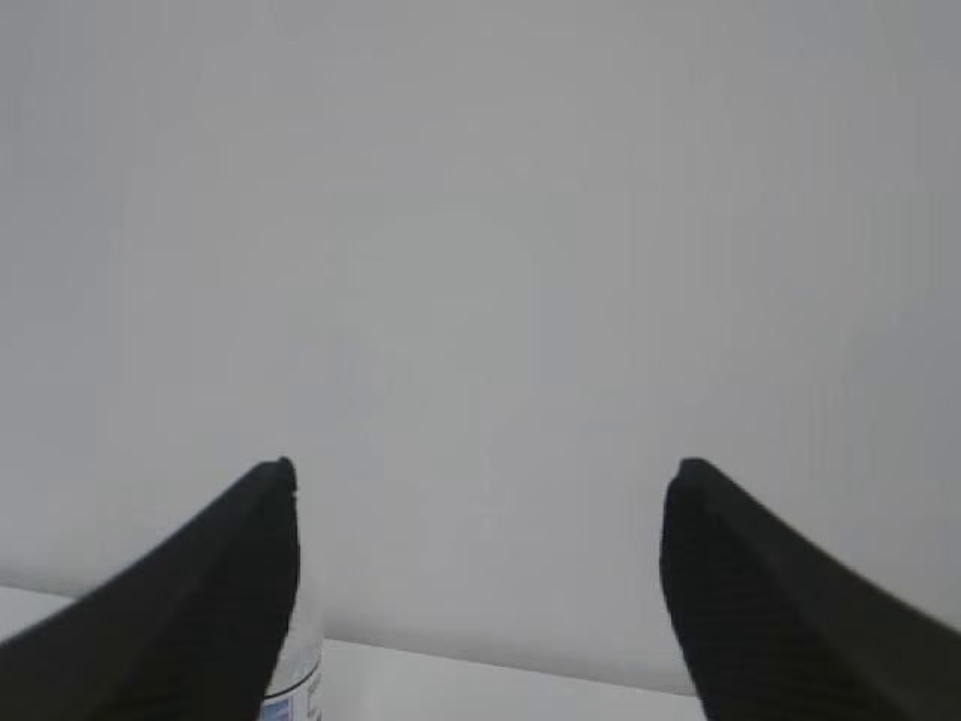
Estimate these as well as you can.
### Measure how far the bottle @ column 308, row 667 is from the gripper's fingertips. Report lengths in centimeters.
31.0 centimeters, roughly.

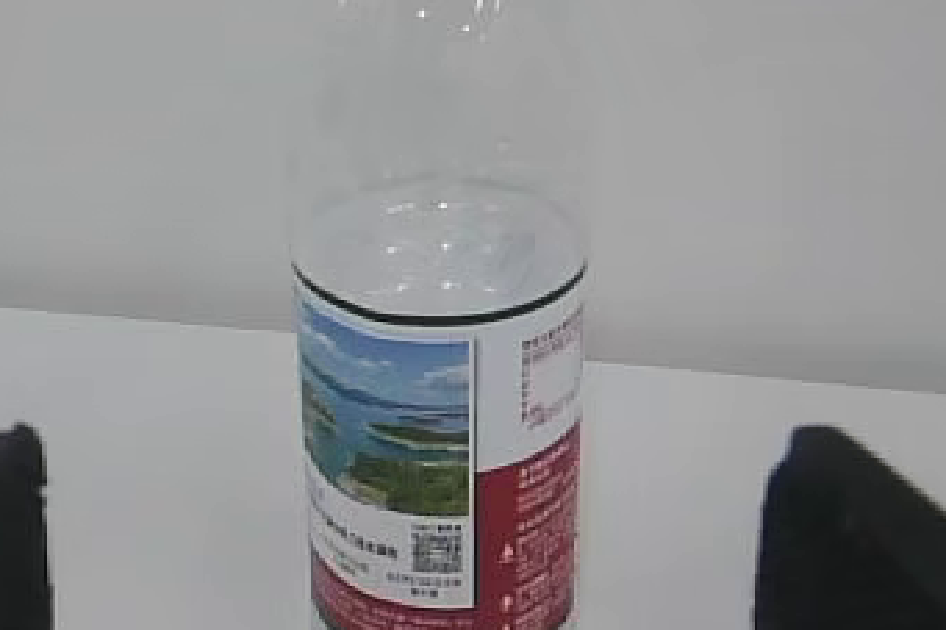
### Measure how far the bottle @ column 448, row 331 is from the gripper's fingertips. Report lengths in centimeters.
14.2 centimeters, roughly.

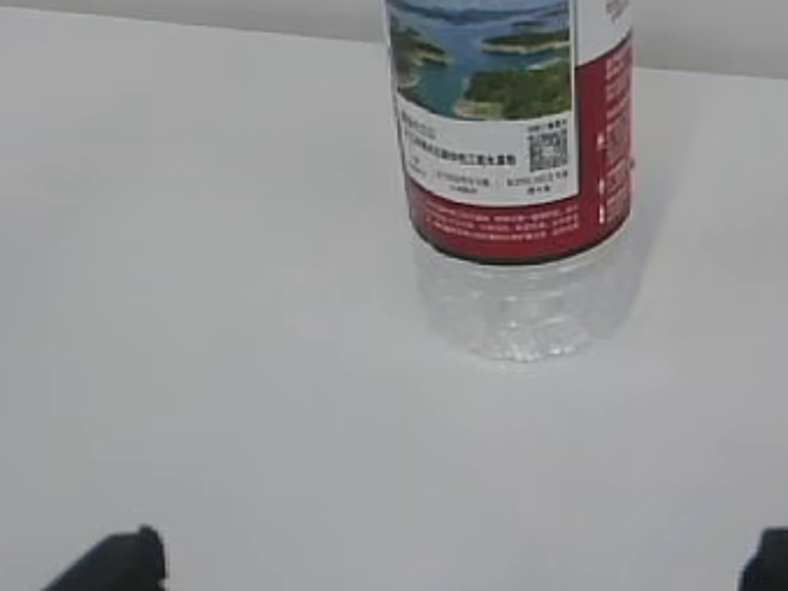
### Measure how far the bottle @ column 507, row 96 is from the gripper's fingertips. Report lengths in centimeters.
16.9 centimeters, roughly.

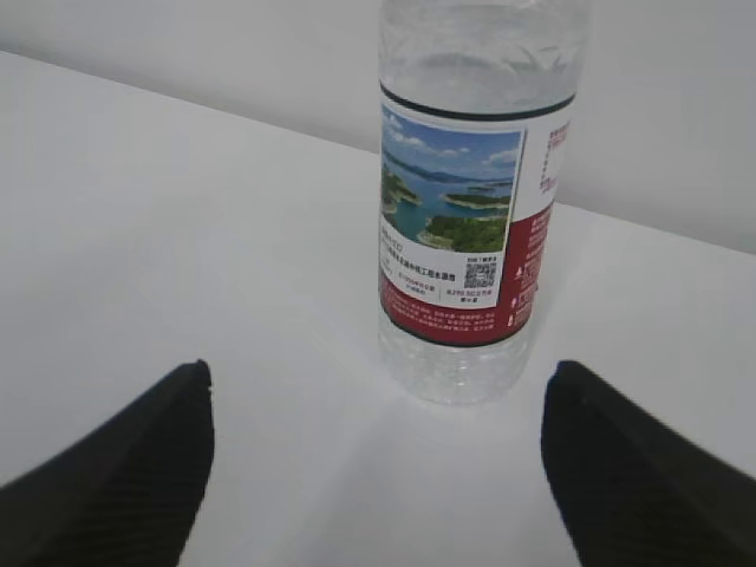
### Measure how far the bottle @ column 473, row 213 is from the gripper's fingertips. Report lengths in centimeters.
7.9 centimeters, roughly.

